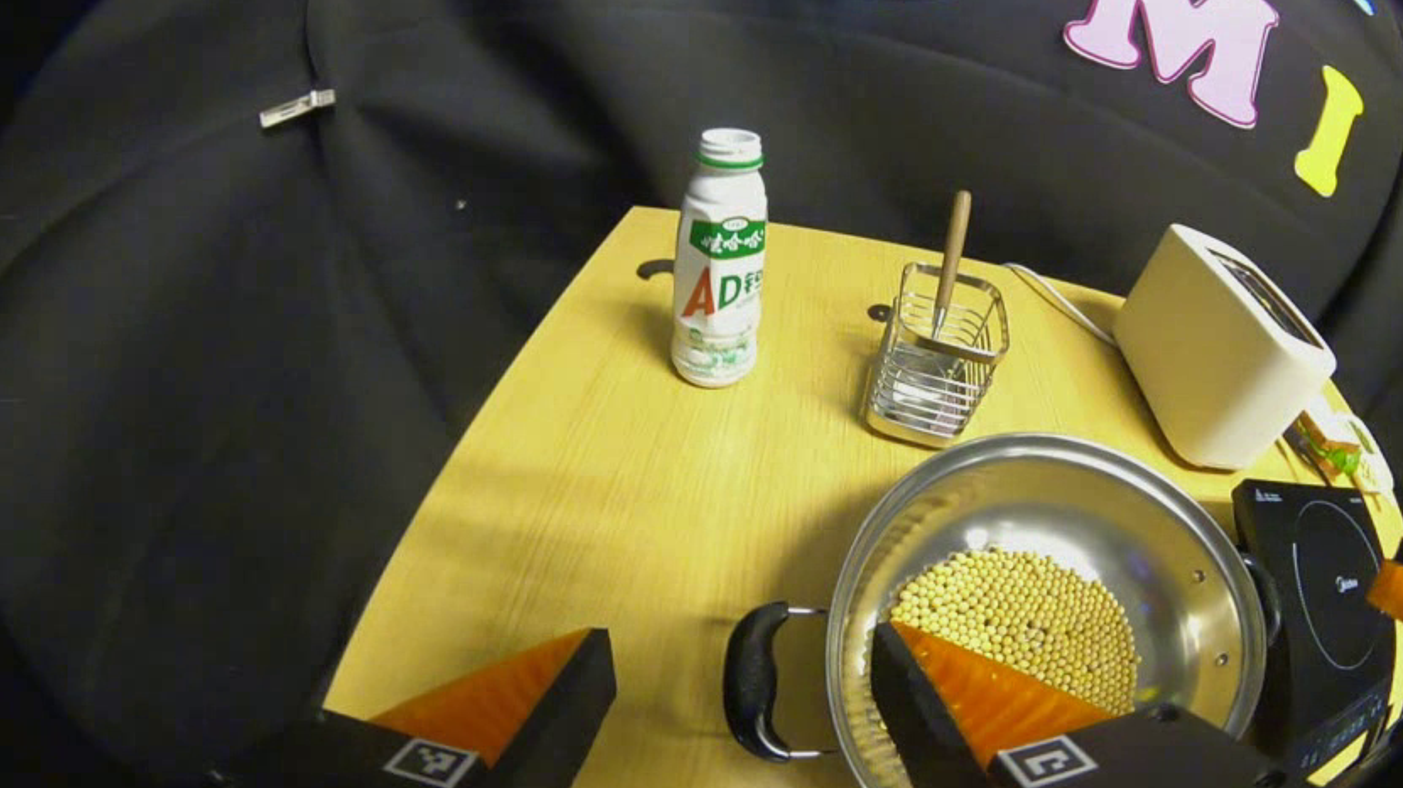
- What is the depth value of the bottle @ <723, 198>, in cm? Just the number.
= 30.3
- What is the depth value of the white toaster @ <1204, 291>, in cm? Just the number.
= 36.0
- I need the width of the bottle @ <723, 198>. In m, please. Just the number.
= 0.055
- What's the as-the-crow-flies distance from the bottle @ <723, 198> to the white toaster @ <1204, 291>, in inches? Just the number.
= 17.0
